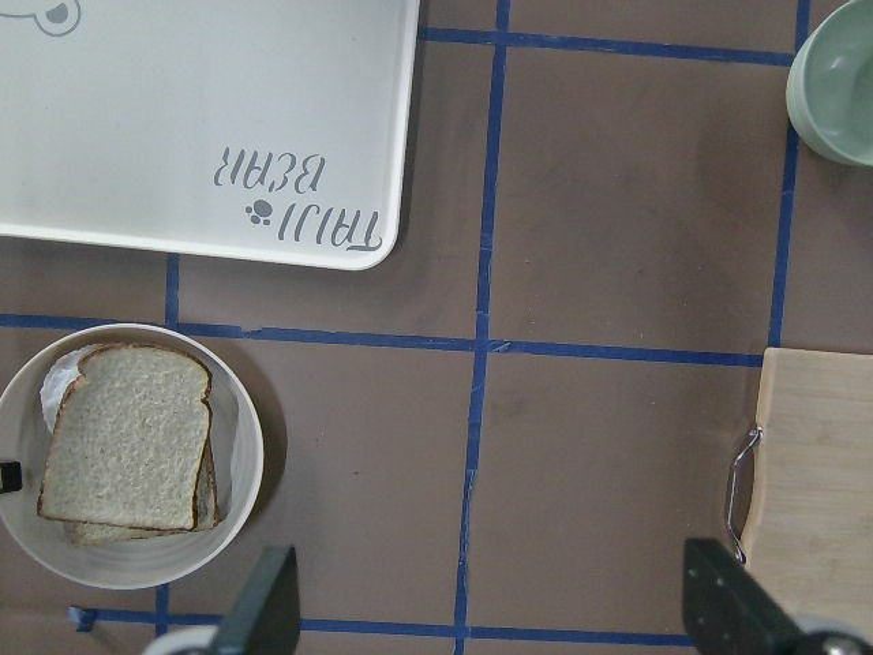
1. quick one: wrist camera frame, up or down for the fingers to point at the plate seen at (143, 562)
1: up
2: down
2
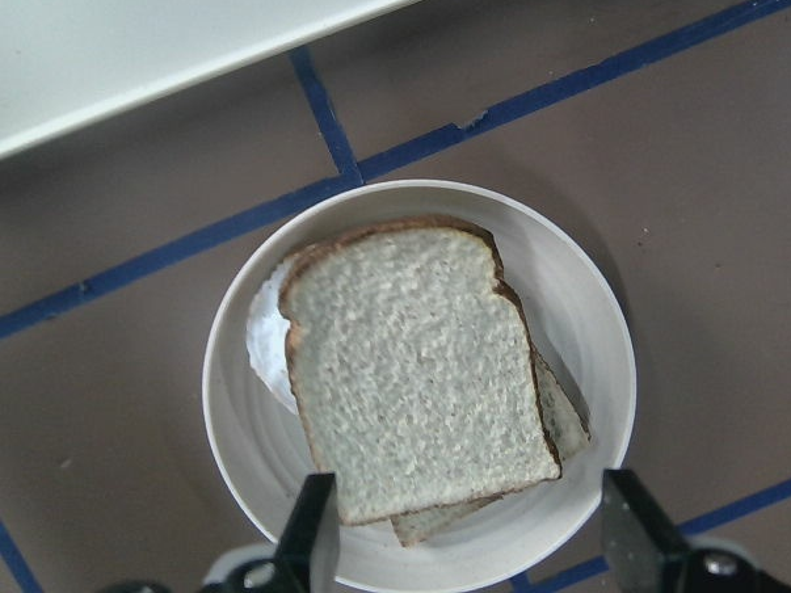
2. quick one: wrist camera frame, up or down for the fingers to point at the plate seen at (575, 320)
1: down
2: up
2
